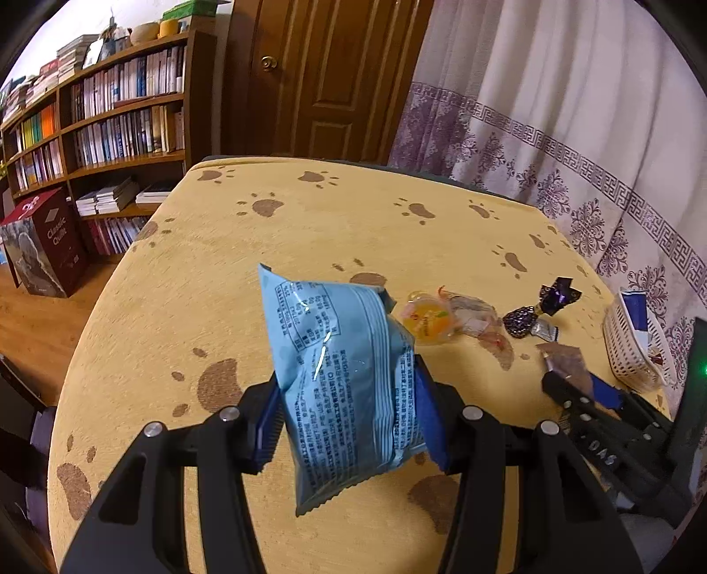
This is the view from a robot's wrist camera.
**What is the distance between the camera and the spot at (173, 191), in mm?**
328 mm

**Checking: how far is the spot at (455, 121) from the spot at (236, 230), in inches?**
32.1 in

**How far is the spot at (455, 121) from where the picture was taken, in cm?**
72.6 cm

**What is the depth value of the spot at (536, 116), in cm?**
45.4 cm

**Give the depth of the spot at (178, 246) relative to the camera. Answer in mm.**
253 mm

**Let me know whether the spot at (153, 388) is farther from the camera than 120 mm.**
yes

